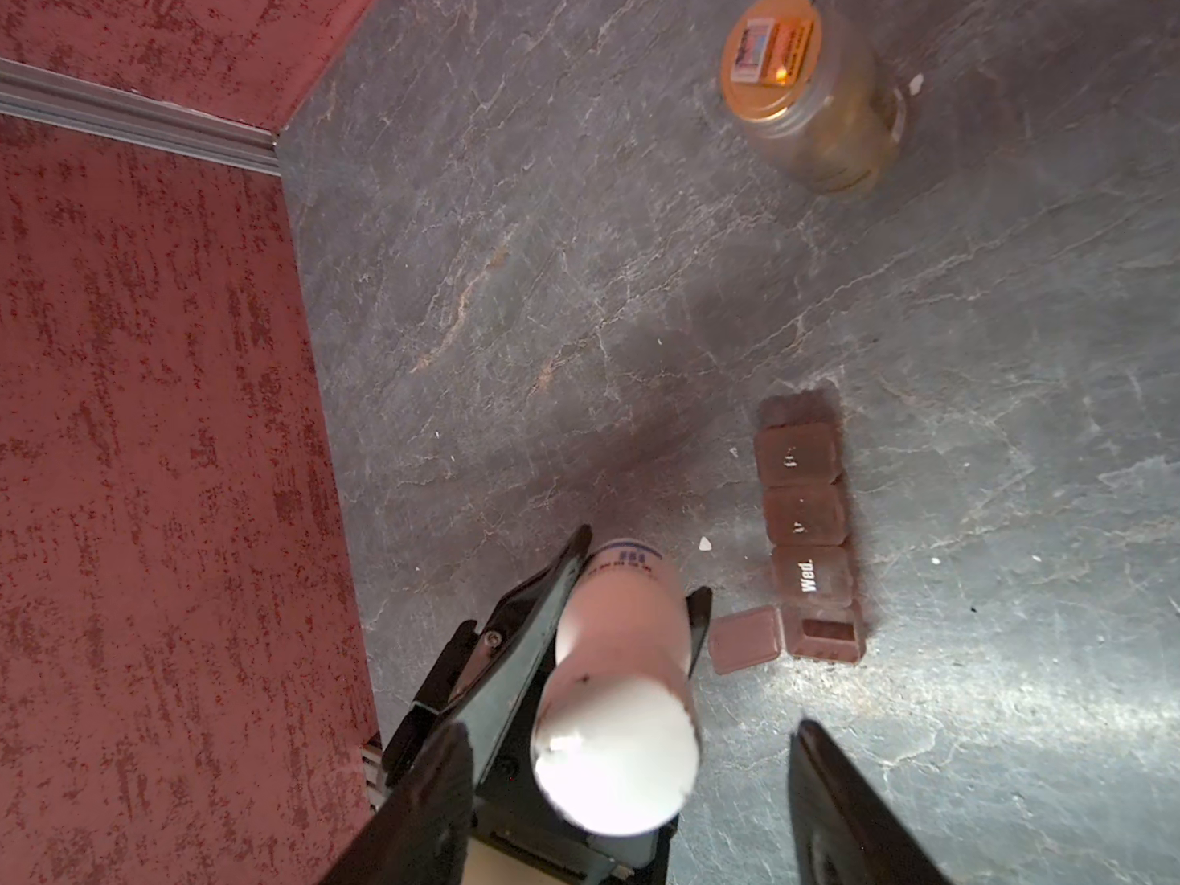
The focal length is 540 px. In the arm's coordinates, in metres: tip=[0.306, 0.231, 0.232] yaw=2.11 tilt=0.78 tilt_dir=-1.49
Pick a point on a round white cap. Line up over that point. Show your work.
Round white cap: pixel (613, 741)
Going straight down, the gripper lands at: (634, 745)
Error right in the picture ≈ -0.004 m
Error up in the picture ≈ 0.000 m
Picture right, in the arm's axes = (cos(yaw), sin(yaw)) = (cos(2.11), sin(2.11)) = (-0.513, 0.858)
Picture up, in the arm's axes = (-sin(yaw), cos(yaw)) = (-0.858, -0.513)
Move = error right · picture right + error up · picture up = -0.004 · (-0.513, 0.858) + 0.000 · (-0.858, -0.513) = (0.002, -0.003) m
Target = tip + move = (0.306, 0.231) + (0.002, -0.003) = (0.308, 0.228) m
Distance to move = √(0.002² + (-0.003)²) = 0.004 m
Already lined up (within 0.02 m)? 0.004 < 0.02, so yes
